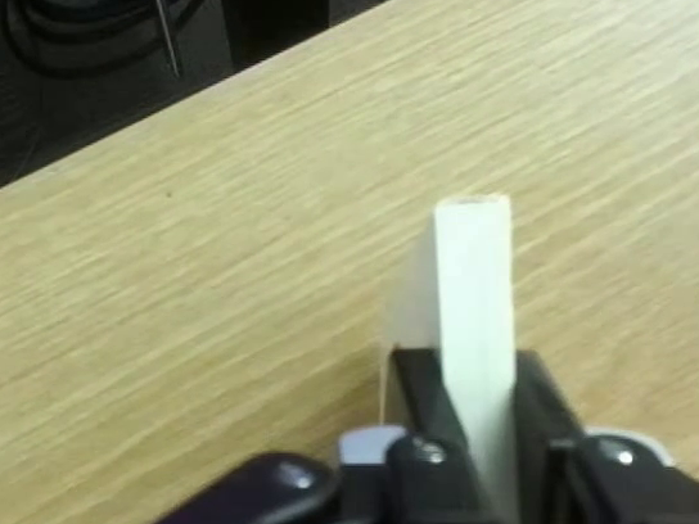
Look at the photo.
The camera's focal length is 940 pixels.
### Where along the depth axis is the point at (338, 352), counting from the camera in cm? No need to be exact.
about 26 centimeters

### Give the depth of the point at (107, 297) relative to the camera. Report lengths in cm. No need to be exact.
about 26 centimeters

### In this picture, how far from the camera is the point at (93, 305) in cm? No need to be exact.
about 26 centimeters

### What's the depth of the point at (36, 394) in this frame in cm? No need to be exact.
about 25 centimeters

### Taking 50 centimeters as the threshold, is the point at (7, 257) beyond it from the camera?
no

